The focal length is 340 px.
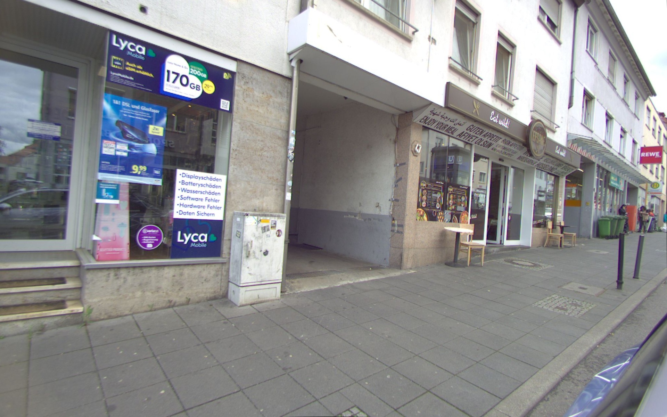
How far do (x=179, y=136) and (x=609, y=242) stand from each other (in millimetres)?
15711

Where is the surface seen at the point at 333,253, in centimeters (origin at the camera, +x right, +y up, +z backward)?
(11, -106, -785)

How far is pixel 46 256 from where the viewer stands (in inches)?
151

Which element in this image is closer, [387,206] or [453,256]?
[387,206]

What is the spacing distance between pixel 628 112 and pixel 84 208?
25145 mm

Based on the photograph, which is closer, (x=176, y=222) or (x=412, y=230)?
(x=176, y=222)

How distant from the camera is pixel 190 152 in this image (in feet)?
21.4

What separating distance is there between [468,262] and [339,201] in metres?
3.12

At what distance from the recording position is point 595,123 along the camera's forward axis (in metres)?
15.1

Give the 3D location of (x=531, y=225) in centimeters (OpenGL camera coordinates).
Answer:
(644, -65, -1098)

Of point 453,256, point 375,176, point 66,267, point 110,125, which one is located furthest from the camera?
point 453,256

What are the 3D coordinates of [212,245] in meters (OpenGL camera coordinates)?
(-1.44, -0.48, -4.24)

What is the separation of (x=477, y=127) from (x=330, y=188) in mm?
3608

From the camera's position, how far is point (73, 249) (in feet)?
13.8

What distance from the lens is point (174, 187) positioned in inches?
155

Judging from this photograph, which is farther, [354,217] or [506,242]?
[506,242]

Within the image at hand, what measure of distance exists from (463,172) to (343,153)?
3.01m

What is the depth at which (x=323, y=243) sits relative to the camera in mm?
8496

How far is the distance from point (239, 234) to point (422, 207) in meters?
4.10

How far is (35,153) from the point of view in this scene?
6.21 m

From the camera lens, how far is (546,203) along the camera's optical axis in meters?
12.8

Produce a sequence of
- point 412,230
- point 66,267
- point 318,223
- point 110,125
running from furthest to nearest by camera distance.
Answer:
point 318,223
point 412,230
point 66,267
point 110,125

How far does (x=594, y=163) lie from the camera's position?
15.7 metres
